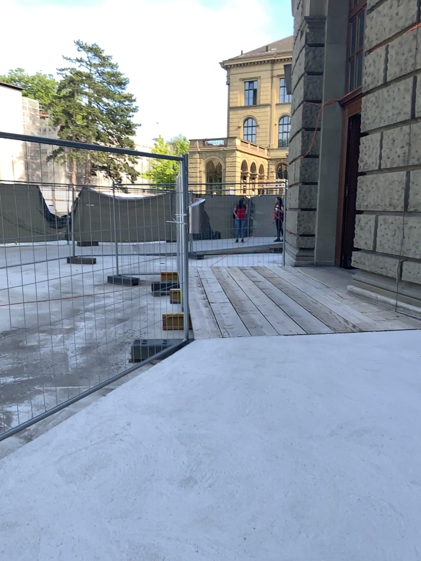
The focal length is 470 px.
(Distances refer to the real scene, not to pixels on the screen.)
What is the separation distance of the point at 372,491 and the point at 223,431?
0.92 metres

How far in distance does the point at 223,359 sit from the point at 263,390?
0.70 meters

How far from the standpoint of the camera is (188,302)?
465 cm

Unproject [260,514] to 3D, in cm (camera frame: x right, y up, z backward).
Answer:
(24, -111, -214)

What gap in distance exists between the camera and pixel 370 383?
3.48m

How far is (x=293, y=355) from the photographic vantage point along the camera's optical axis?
4082 mm

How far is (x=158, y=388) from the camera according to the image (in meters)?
3.50

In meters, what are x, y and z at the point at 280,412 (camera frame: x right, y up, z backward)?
(0.47, -0.91, -3.07)

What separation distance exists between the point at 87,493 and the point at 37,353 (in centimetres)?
242

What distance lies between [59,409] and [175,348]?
1490mm

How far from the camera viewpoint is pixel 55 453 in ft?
8.77

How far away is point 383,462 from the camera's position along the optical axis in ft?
8.25

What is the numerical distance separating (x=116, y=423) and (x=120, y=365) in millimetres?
1484

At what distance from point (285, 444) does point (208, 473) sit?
504 millimetres

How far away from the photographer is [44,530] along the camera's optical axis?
2086 millimetres

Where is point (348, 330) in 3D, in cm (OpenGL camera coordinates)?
(143, -58, -480)

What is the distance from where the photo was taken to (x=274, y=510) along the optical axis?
7.12 ft

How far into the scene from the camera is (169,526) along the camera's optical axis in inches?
82.4
